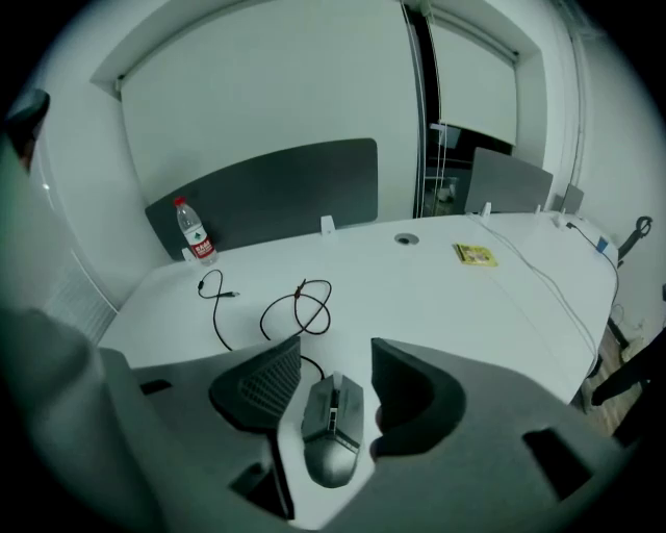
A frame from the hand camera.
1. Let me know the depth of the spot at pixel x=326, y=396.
13.4 cm
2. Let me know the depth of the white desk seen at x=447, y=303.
23.6 cm
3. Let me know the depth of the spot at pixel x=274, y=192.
38.2 cm
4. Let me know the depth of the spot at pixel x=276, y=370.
8.1 cm
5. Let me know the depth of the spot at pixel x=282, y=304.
28.2 cm
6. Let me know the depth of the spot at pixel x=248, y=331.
24.0 cm
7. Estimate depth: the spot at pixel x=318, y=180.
37.7 cm
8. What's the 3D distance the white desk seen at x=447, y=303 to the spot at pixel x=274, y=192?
46.7 cm
